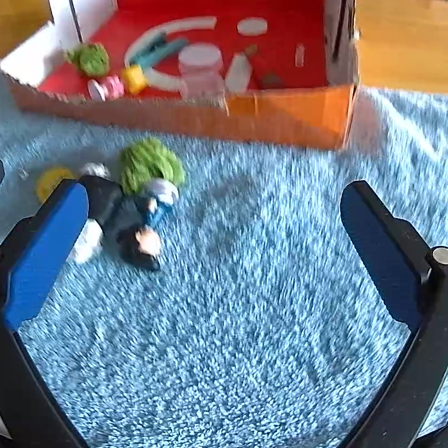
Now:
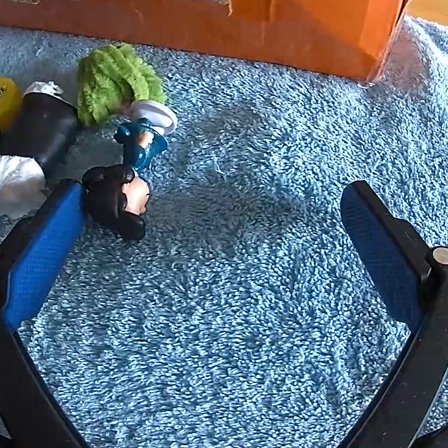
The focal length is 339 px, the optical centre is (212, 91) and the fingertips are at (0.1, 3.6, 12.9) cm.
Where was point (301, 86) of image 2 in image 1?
[284, 158]
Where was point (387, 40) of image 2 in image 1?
[345, 120]
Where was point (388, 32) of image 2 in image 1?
[344, 115]
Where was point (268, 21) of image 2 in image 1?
[255, 118]
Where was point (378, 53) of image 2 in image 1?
[340, 130]
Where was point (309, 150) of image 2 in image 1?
[289, 204]
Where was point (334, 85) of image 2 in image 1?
[310, 155]
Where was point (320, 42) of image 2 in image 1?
[295, 126]
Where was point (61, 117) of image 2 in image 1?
[110, 192]
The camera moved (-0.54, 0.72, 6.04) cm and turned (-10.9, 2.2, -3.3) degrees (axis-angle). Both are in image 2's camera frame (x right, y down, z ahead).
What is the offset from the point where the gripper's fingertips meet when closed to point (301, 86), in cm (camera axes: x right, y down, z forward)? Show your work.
In image 1: (284, 158)
Lens distortion: small
With the camera's turn undone = (284, 158) rotated by (10.9, -2.2, 3.3) degrees = (267, 96)
Shift in x = 267 - 301 = -34 px
Pixels from centre = 267 - 212 = 55 px
Depth = (focal length * move right - pixels from centre * move ahead) / shift = (339 * (-0.54) - 55 * 6.04) / (-34) = (-183.06 - 332.2) / (-34) = -515.26 / (-34) = 15.2 cm
Right of the camera = (x - centre x) * depth / focal length = (301 - 212) * 15.2 / 339 = 4.0 cm
Down from the camera = (y - centre y) * depth / focal length = (86 - 91) * 15.2 / 339 = -0.2 cm
Offset = (right, down, depth) - fingertips = (4.0, -0.2, 15.2) - (0.1, 3.6, 12.9) = (3.9, -3.8, 2.3) cm
Between the fingers? no
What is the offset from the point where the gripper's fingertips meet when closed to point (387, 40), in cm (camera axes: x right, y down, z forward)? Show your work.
In image 1: (345, 120)
Lens distortion: too large to triangulate
Depth by eye ~ 13.6 cm
Right of the camera ~ 7.8 cm
Down from the camera ~ -2.2 cm
Offset = (right, down, depth) - fingertips = (7.8, -2.2, 13.6) - (0.1, 3.6, 12.9) = (7.7, -5.8, 0.7) cm
Between the fingers? no
